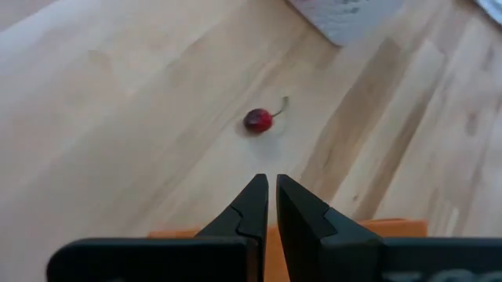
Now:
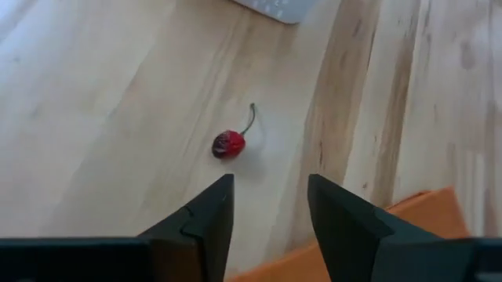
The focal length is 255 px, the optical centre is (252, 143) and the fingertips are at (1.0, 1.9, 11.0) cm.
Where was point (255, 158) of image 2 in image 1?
[274, 141]
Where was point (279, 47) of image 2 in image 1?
[321, 59]
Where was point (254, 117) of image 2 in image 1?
[284, 108]
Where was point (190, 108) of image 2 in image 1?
[236, 81]
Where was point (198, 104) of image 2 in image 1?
[243, 80]
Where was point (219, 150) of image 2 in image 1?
[251, 121]
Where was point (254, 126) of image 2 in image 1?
[282, 115]
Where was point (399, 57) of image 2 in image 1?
[416, 104]
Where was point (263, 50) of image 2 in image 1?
[308, 57]
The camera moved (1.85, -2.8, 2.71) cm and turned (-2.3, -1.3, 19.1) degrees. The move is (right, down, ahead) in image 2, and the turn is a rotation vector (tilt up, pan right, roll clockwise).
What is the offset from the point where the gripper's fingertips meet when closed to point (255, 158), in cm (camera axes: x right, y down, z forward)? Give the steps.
Same point in image 1: (274, 141)
Lens distortion: small
With the camera's turn undone = (274, 141) rotated by (2.3, 1.3, -19.1) degrees = (276, 123)
Parallax in y = 123 - 158 = -35 px
Pixels from centre = 123 - 143 = -20 px
Depth = (focal length · move down - pixels from centre · move ahead) / parallax = (255 · (-2.8) - (-20) · 2.71) / (-35) = (-714 - (-54.2)) / (-35) = -659.8 / (-35) = 18.9 cm
Right of the camera = (x - centre x) · depth / focal length = (255 - 252) · 18.9 / 255 = 0.2 cm
Down from the camera = (y - centre y) · depth / focal length = (158 - 143) · 18.9 / 255 = 1.1 cm
Offset = (right, down, depth) - fingertips = (0.2, 1.1, 18.9) - (1.0, 1.9, 11.0) = (-0.8, -0.8, 7.9) cm
Between the fingers? no
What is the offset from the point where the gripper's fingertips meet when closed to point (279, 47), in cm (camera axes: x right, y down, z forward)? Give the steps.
Same point in image 1: (321, 59)
Lens distortion: small
With the camera's turn undone = (321, 59) rotated by (2.3, 1.3, -19.1) degrees = (295, 28)
Parallax in y = 28 - 47 = -19 px
Pixels from centre = 28 - 143 = -115 px
Depth = (focal length · move down - pixels from centre · move ahead) / parallax = (255 · (-2.8) - (-115) · 2.71) / (-19) = (-714 - (-311.65)) / (-19) = -402.35 / (-19) = 21.2 cm
Right of the camera = (x - centre x) · depth / focal length = (279 - 252) · 21.2 / 255 = 2.2 cm
Down from the camera = (y - centre y) · depth / focal length = (47 - 143) · 21.2 / 255 = -8.0 cm
Offset = (right, down, depth) - fingertips = (2.2, -8.0, 21.2) - (1.0, 1.9, 11.0) = (1.2, -9.9, 10.2) cm
Between the fingers? no
